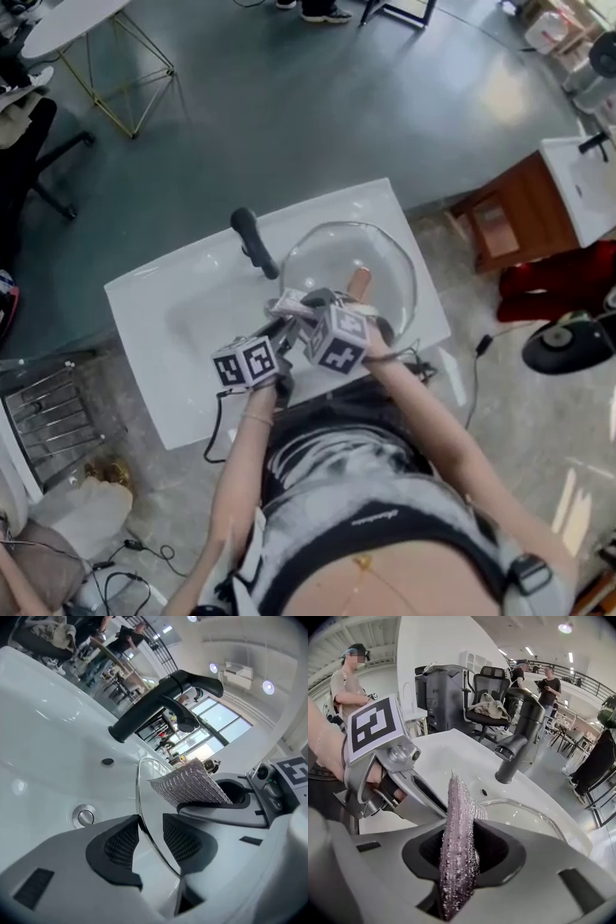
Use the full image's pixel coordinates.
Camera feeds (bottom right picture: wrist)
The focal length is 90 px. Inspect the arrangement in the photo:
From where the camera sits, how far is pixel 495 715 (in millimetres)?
953

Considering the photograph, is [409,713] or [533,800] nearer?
[533,800]

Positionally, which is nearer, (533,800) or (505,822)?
(505,822)

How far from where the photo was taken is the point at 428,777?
0.751 feet

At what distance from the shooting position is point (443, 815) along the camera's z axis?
10.3 cm

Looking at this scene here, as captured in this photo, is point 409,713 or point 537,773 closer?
point 409,713

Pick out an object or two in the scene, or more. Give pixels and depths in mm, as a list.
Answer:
- glittery purple-grey scourer (454, 815): 72 mm

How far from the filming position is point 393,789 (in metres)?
0.08

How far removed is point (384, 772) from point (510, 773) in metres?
0.23

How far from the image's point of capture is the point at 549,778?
91.2 centimetres

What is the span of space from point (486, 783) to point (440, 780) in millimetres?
114

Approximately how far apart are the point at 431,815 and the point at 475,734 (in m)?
1.39

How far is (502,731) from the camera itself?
1843 millimetres

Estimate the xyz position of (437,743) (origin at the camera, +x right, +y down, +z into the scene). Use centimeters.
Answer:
(-9.7, -10.7, 34.9)

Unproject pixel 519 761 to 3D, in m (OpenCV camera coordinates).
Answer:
(0.121, -0.018, 0.171)

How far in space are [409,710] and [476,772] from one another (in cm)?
119.2

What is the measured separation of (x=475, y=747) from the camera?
325mm

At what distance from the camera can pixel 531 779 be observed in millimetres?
900
